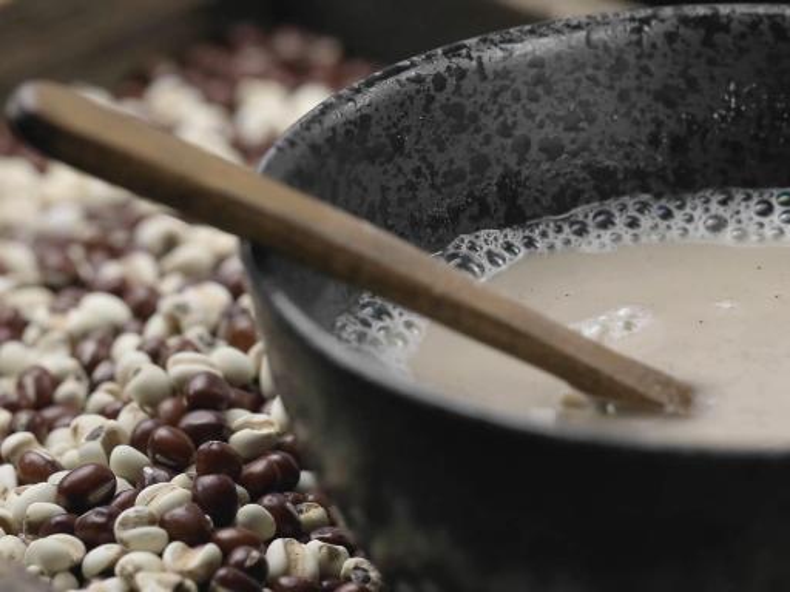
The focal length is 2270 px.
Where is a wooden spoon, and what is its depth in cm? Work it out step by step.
Location: (323, 239)
Opposite edges: (13, 96), (688, 406)
Apparent span = √((688 − 13)² + (406 − 96)²) = 743 px
Real span ≈ 11.0 cm
Depth = focal length × real span ÷ apparent span = 2270 × 11.0 ÷ 743 = 33.6 cm
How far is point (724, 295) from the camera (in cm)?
40.2
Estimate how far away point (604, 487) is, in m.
0.300
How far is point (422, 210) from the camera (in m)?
0.409
